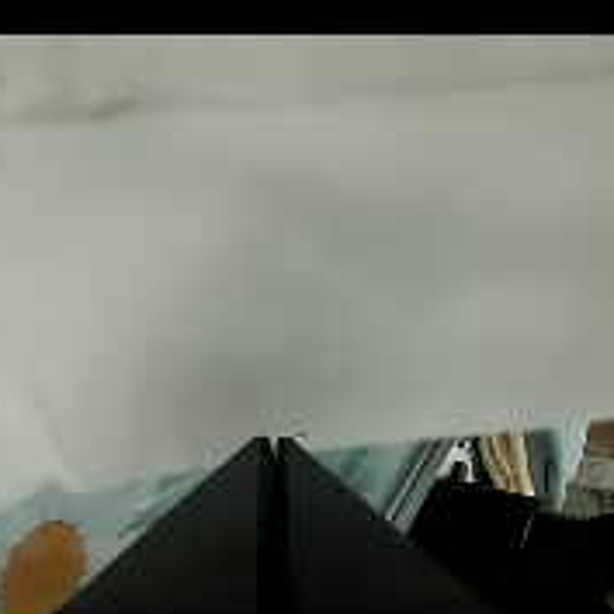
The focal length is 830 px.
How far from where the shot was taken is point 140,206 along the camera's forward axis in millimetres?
305

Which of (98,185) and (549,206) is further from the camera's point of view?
(549,206)

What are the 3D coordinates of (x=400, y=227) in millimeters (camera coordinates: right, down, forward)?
(48, -41, 427)

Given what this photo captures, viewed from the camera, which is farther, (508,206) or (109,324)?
(508,206)

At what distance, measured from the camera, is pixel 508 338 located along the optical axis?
0.455m

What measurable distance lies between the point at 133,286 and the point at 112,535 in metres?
0.095

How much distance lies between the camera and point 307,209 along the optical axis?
0.386 meters

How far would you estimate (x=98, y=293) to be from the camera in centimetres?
29.3

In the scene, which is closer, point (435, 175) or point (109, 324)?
point (109, 324)

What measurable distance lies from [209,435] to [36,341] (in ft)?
0.339

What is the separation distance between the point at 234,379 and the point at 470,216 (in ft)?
0.526

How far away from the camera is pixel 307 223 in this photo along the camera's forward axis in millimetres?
387

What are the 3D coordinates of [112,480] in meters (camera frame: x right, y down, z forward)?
(-0.073, 0.065, 0.308)

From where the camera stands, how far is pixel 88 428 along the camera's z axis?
11.63 inches

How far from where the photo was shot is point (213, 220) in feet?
1.111

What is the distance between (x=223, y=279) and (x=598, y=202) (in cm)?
22.2

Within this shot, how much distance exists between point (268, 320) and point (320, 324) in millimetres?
37

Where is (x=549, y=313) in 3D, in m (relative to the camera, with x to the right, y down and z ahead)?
(0.131, 0.004, 0.453)

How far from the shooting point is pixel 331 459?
450 mm

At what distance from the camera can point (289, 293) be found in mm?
385

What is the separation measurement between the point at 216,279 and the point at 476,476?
1.226 ft
